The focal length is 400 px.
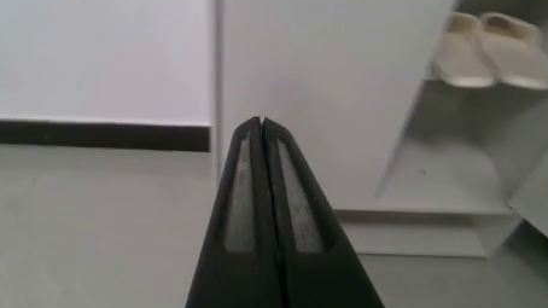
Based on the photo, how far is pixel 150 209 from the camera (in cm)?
73.7

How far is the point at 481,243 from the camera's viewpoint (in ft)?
2.542

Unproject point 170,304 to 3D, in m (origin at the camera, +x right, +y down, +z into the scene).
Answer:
(-0.169, 0.246, 0.623)

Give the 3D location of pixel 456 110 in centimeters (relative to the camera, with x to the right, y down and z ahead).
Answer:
(34.9, -8.4, 79.7)

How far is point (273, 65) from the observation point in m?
0.444

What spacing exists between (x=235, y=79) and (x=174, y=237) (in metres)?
0.376

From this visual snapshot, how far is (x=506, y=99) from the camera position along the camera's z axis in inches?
27.25

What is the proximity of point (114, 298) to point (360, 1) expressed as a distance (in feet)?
1.852

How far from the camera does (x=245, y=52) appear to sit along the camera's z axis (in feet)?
1.405

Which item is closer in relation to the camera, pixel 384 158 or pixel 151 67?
pixel 384 158

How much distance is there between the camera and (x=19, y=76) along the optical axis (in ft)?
2.322

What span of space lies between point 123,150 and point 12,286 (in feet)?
1.092

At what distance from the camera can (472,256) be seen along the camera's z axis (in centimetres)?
77.2

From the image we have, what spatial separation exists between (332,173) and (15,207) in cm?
60.2

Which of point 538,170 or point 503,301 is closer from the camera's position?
point 538,170

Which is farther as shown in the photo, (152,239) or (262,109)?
(152,239)

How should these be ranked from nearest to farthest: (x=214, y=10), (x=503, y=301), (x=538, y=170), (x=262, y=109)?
(x=214, y=10)
(x=262, y=109)
(x=538, y=170)
(x=503, y=301)

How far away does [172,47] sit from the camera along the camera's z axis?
0.697 metres

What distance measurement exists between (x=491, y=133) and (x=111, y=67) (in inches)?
27.46

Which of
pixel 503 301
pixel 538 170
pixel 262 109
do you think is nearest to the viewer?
pixel 262 109

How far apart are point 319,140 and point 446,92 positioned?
0.399m

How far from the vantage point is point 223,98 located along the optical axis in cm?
46.7

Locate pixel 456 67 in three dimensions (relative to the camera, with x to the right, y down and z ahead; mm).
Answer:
(237, -114, 540)
